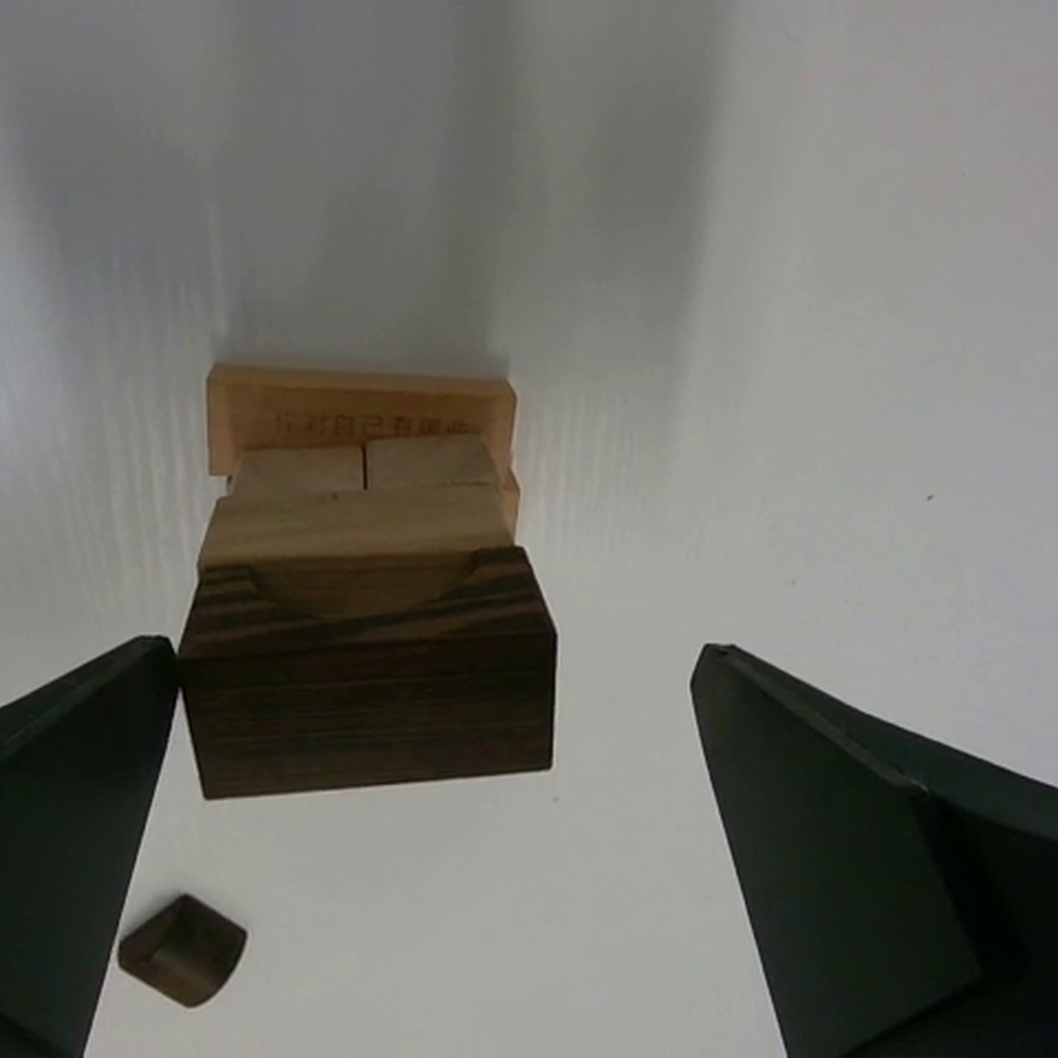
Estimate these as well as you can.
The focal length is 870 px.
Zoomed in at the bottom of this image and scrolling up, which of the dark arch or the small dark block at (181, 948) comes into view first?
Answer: The small dark block.
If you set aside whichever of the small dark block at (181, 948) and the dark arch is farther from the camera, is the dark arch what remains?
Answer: Yes.
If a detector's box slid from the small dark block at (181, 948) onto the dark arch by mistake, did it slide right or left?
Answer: Right.
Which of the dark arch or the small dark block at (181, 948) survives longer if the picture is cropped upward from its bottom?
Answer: The dark arch.
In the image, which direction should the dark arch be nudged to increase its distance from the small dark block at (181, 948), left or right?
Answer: Right.
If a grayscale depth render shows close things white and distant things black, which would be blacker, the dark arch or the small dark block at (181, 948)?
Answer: The small dark block.
